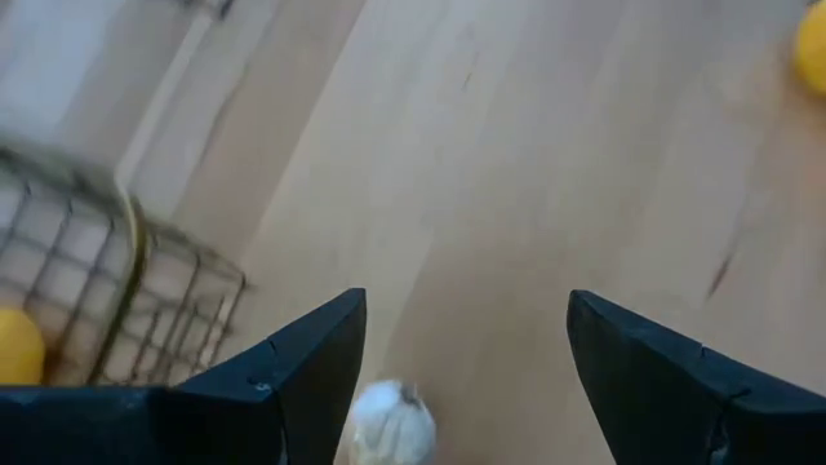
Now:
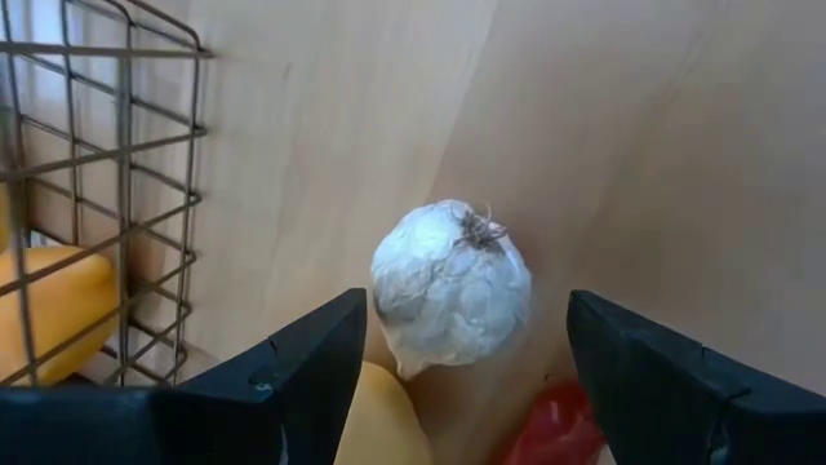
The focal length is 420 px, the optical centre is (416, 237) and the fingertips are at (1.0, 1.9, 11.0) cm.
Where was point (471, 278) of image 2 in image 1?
[406, 421]
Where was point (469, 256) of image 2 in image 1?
[404, 408]
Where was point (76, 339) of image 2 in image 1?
out of view
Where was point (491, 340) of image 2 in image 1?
[416, 458]
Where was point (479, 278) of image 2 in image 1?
[410, 421]
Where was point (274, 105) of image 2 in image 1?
[285, 319]
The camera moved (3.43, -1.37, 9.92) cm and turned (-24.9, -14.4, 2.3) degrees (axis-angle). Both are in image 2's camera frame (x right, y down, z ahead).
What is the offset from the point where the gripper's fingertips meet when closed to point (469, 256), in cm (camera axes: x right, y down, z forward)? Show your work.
Same point in image 1: (404, 408)
Lens distortion: small
Corrected for the turn = (404, 408) rotated by (24.9, 14.4, -2.3) degrees = (513, 216)
Shift in x = 513 - 469 = 44 px
Pixels from centre = 513 - 416 = 97 px
Depth = (focal length * move right - pixels from centre * move ahead) / shift = (420 * 3.43 - 97 * 9.92) / 44 = (1440.6 - 962.24) / 44 = 478.36 / 44 = 10.9 cm
Right of the camera = (x - centre x) * depth / focal length = (469 - 416) * 10.9 / 420 = 1.4 cm
Down from the camera = (y - centre y) * depth / focal length = (256 - 237) * 10.9 / 420 = 0.5 cm
Offset = (right, down, depth) - fingertips = (1.4, 0.5, 10.9) - (1.0, 1.9, 11.0) = (0.4, -1.4, -0.1) cm
Between the fingers? maybe
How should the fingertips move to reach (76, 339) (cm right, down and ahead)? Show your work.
Same point in image 1: out of view, so can't triangulate
Depth: about 16.3 cm
Right of the camera: about -13.4 cm
Down from the camera: about 4.0 cm
Offset = (right, down, depth) - fingertips = (-13.4, 4.0, 16.3) - (1.0, 1.9, 11.0) = (-14.4, 2.1, 5.3) cm
Between the fingers? no
